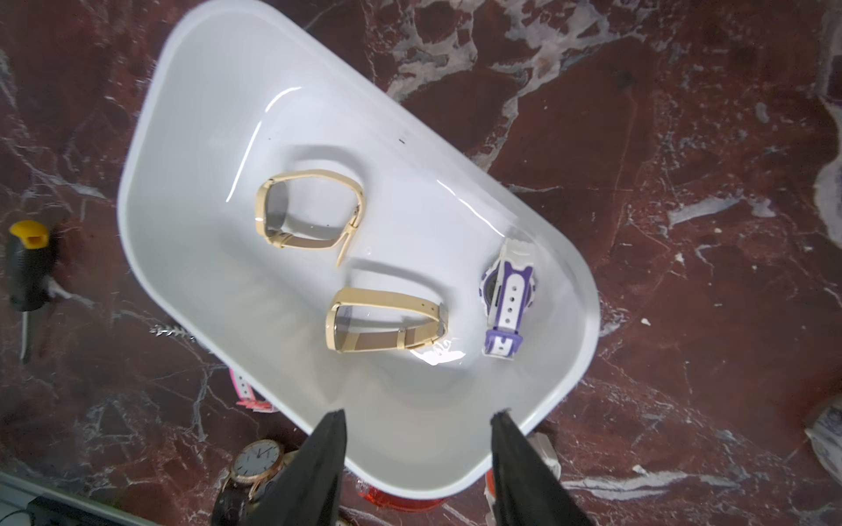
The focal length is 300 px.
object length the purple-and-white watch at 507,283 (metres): 0.063
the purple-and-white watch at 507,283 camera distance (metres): 0.159
